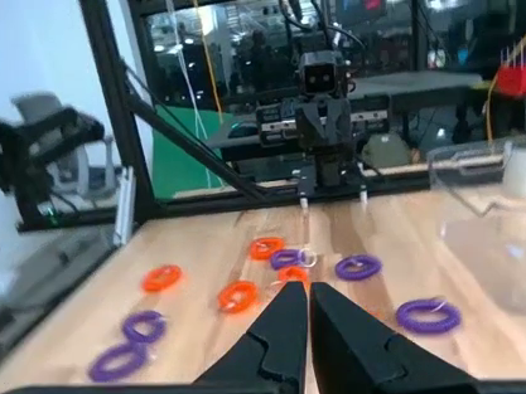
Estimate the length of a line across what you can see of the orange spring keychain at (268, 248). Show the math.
Real size ≈ 4.7 cm
Edge pixels: (250, 248), (281, 248)
Size in pixels = 281 − 250 = 31 px
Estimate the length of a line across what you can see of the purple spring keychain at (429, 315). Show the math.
Real size ≈ 5.7 cm
Edge pixels: (396, 315), (459, 315)
Size in pixels = 459 − 396 = 63 px
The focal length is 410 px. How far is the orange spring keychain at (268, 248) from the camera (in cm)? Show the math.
Depth = focal length × real size / size in pixels = 410 × 4.7 / 31 = 62.2 cm
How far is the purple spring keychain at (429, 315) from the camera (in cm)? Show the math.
Depth = focal length × real size / size in pixels = 410 × 5.7 / 63 = 37.1 cm
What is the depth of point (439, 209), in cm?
64.9
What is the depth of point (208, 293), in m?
0.502
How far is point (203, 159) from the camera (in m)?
0.788
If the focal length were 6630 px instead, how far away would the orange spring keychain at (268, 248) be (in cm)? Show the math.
Depth = focal length × real size / size in pixels = 6630 × 4.7 / 31 = 1005.2 cm
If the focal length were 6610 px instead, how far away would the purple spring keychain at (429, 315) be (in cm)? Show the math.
Depth = focal length × real size / size in pixels = 6610 × 5.7 / 63 = 598.0 cm
